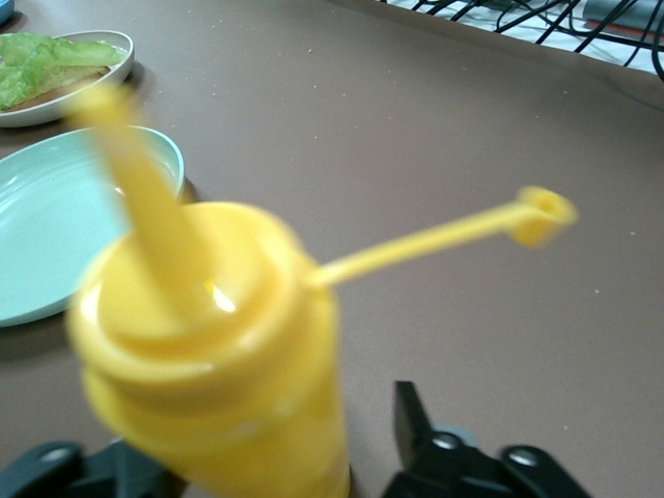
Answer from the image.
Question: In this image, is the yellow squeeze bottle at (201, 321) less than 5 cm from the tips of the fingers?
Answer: nope

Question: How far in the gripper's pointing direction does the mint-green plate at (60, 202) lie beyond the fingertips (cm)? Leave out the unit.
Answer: 17.5

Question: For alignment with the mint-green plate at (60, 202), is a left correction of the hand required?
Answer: yep

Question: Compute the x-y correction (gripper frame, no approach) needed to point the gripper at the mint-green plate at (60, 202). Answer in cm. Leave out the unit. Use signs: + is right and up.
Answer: (-21.2, 8.0)

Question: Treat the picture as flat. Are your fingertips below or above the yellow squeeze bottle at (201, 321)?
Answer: below

